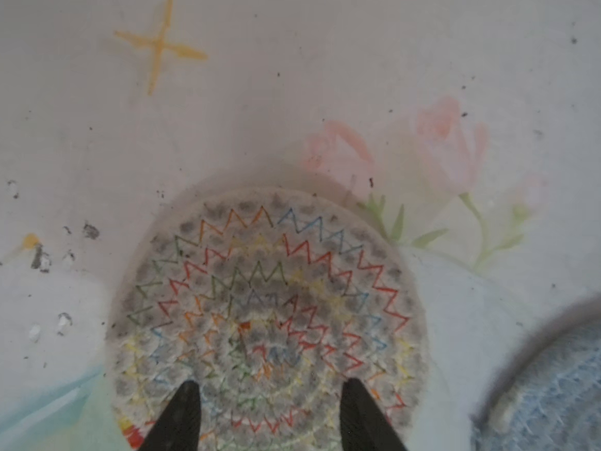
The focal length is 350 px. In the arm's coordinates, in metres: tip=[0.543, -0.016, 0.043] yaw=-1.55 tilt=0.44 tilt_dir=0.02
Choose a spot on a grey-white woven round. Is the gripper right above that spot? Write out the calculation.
Grey-white woven round: at (267, 314)
Spot straight below the gripper: (269, 365)
Error right in the picture ≈ -0.001 m
Error up in the picture ≈ 0.016 m
Picture right, in the arm's axes = (cos(yaw), sin(yaw)) = (cos(-1.55), sin(-1.55)) = (0.021, -1.000)
Picture up, in the arm's axes = (-sin(yaw), cos(yaw)) = (1.000, 0.021)
Move = error right × picture right + error up × picture up = -0.001 × (0.021, -1.000) + 0.016 × (1.000, 0.021) = (0.016, 0.001) m
Target = tip + move = (0.543, -0.016) + (0.016, 0.001) = (0.559, -0.015) m
Distance to move = √(0.016² + 0.001²) = 0.016 m
Lined up (within 0.02 m)? 0.016 < 0.02, so yes
